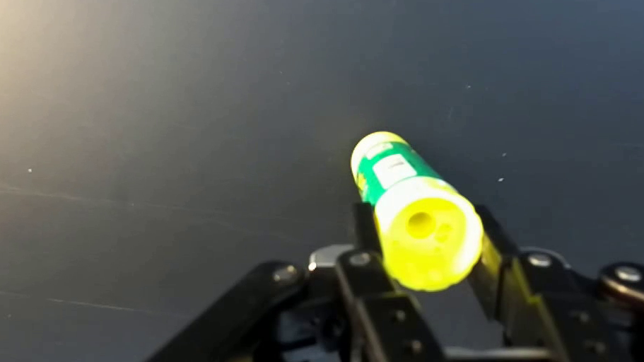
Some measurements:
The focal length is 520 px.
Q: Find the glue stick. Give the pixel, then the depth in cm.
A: column 406, row 189, 16.1 centimetres
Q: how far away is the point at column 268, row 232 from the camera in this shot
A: 27.4 centimetres
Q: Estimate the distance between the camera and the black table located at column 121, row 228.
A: 27.2 centimetres
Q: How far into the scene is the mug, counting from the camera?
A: I can't answer that: there isn't a mug in the photo.
